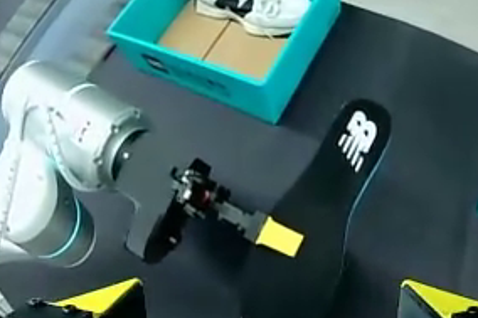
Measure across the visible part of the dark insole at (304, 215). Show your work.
Actual size ≈ 7.0 cm
Edge pixels: (277, 202), (345, 236)
Apparent size = √((345 − 277)² + (236 − 202)²) = 76 px
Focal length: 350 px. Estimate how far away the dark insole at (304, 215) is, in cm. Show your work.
Depth = focal length × actual size ÷ apparent size = 350 × 7.0 ÷ 76 = 32.2 cm
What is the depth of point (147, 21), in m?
0.70
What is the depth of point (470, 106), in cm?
59.2
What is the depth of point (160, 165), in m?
0.31
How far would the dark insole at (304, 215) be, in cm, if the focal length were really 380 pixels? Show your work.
Depth = focal length × actual size ÷ apparent size = 380 × 7.0 ÷ 76 = 35.0 cm
